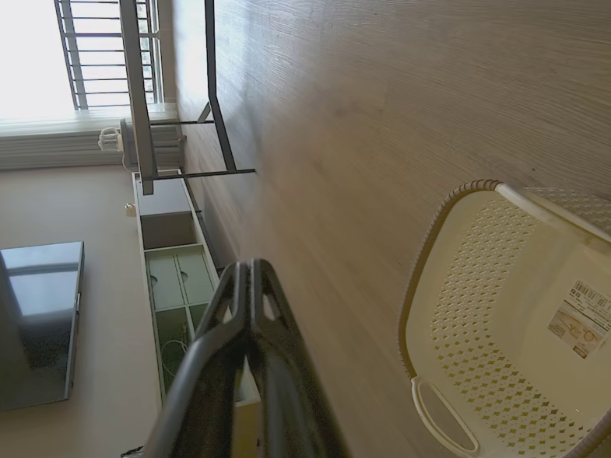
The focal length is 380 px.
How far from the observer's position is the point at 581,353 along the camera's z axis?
484 millimetres

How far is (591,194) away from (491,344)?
0.691 ft

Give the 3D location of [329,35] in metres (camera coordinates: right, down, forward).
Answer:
(0.066, -0.538, 1.073)

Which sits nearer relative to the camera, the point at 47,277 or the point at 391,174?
the point at 391,174

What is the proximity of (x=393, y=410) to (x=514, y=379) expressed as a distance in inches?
19.24

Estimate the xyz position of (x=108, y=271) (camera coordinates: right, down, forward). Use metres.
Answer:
(-1.223, 0.273, 2.276)

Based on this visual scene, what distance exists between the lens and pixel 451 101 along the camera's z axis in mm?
684

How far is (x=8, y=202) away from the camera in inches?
109.72

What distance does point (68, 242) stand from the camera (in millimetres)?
2468

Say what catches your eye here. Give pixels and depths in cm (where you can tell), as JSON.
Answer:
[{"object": "low cabinet", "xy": [173, 271], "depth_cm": 183.7}, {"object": "basket", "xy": [453, 265]}]

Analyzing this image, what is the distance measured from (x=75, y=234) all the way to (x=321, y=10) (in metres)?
2.326

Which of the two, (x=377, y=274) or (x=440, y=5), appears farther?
(x=377, y=274)

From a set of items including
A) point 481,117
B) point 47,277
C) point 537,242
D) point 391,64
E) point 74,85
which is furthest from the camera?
point 74,85

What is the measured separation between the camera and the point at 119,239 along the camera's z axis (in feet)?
8.387

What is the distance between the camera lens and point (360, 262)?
1.022m

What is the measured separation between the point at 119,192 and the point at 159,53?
1435 mm

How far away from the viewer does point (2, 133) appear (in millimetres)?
3079

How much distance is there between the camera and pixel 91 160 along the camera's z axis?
136.69 inches
